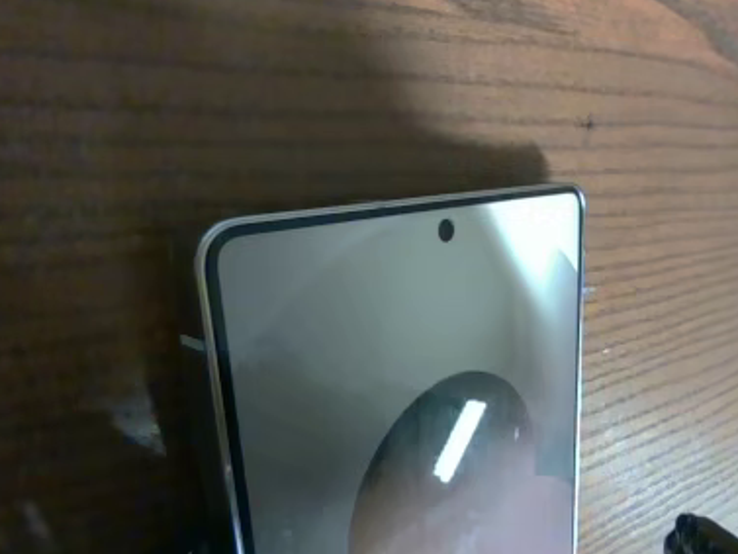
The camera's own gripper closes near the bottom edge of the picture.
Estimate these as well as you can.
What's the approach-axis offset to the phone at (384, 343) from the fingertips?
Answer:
about 0.9 cm
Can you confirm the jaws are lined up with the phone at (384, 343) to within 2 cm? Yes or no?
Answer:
no
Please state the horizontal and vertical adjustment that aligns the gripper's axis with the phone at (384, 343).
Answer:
left 0.9 cm / up 3.1 cm
